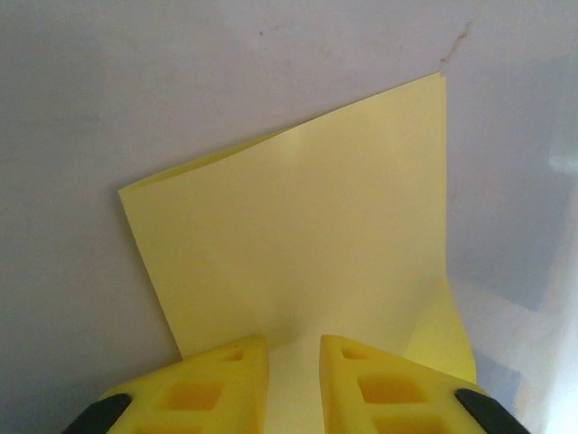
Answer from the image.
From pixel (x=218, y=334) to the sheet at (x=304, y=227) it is 0.03 metres.
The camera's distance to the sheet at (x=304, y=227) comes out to 0.09 metres.
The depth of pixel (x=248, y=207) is 0.08 metres.
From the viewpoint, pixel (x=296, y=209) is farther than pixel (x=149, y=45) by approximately 0.03 metres.
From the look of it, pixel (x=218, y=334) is 0.09 metres from the camera.
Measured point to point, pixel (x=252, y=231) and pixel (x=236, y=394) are 0.03 metres apart.
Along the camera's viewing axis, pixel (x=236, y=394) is 0.06 metres out.
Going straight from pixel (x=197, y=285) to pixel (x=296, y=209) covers 0.03 metres.
